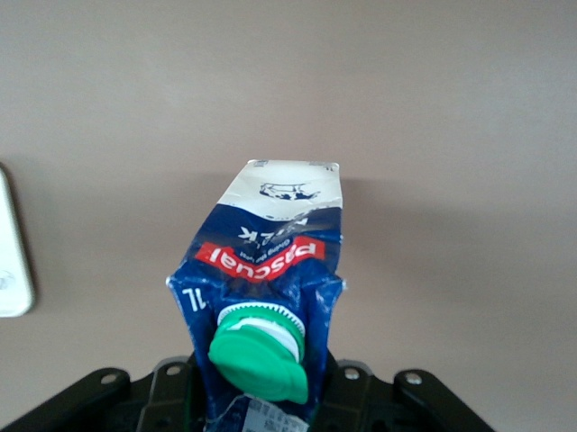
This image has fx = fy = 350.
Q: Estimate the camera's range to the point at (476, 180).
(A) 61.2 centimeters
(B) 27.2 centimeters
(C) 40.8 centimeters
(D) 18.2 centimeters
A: C
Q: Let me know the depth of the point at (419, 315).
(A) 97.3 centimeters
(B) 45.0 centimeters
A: B
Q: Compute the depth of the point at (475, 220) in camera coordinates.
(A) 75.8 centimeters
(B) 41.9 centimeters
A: B
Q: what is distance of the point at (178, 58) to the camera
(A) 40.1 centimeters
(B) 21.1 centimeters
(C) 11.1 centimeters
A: A
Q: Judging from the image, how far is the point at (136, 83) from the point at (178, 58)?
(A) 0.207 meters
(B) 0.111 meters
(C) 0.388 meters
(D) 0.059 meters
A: D
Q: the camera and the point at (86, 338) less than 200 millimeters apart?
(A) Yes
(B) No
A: B
